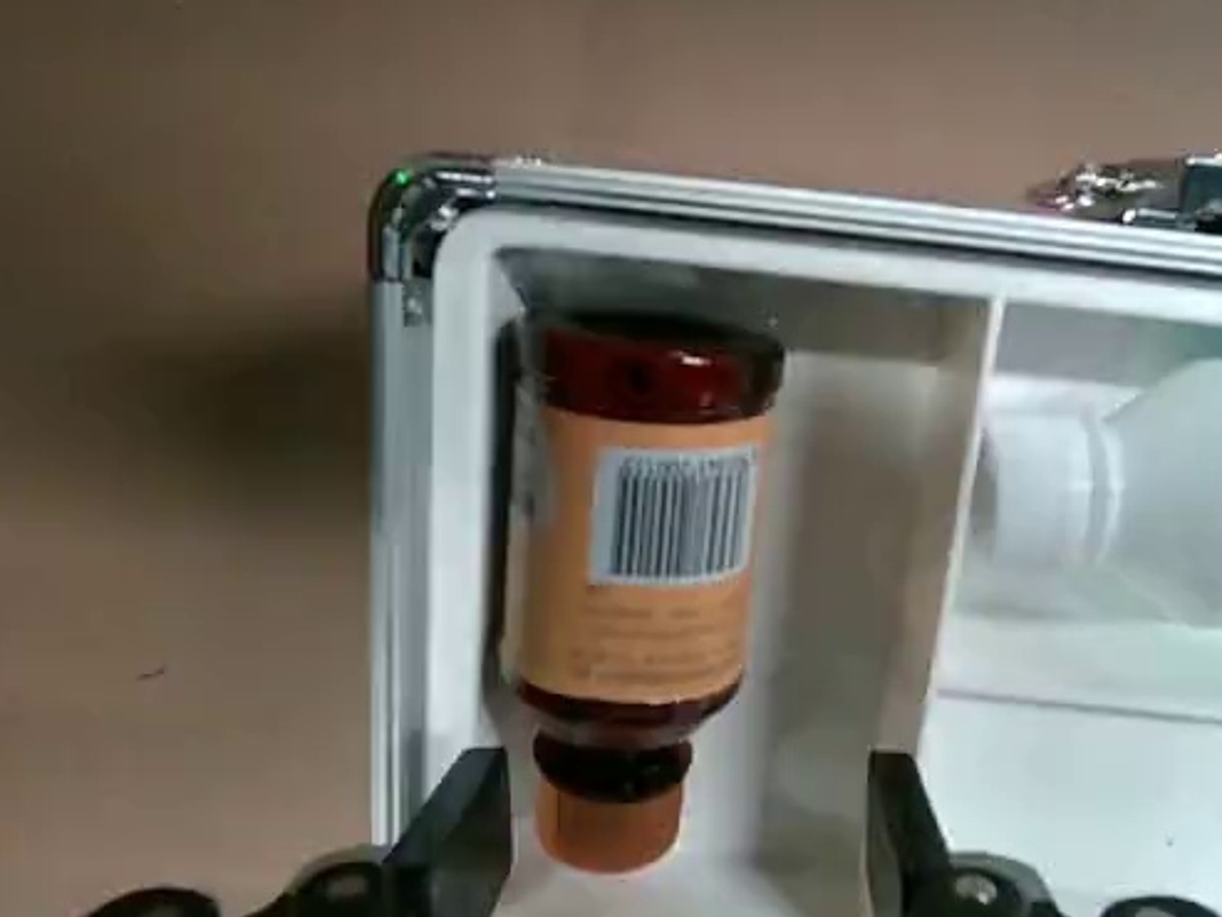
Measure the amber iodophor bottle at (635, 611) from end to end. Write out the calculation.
Actual size ≈ 9.7 cm
Edge pixels: (622, 869), (652, 315)
Size in the image = √((652 − 622)² + (869 − 315)²) = 555 px
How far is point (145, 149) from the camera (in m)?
0.25
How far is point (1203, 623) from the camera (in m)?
0.16
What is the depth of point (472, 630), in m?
0.16
